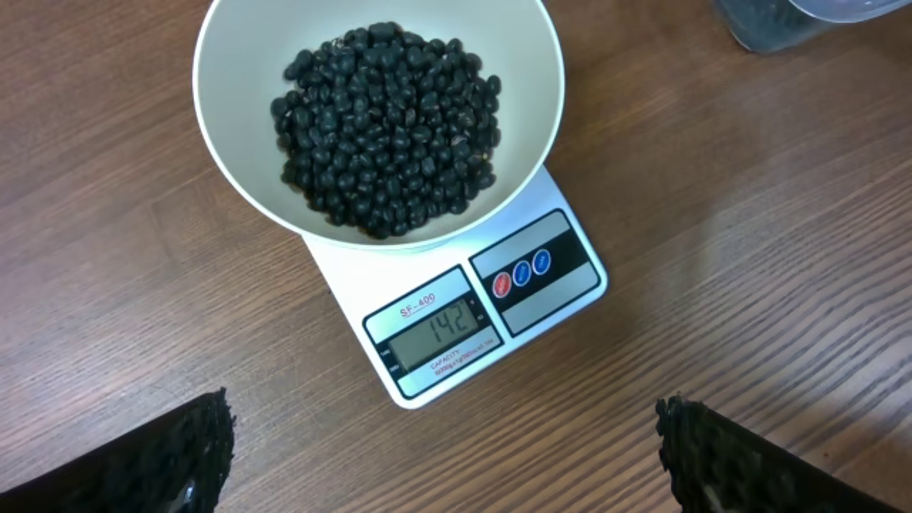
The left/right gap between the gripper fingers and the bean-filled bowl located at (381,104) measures 4 centimetres left.
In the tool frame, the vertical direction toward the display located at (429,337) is down.
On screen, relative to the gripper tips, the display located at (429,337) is higher.
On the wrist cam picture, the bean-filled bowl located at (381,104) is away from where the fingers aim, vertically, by 4 centimetres up.
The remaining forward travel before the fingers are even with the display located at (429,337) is 16 centimetres.
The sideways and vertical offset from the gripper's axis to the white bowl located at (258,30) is 10 centimetres left and 7 centimetres up.
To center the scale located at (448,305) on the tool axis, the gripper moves 1 centimetre left and 8 centimetres down.
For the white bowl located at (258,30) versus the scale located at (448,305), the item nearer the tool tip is the scale.
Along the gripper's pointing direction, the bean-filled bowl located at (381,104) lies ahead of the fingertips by 20 centimetres.
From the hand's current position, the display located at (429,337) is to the left.
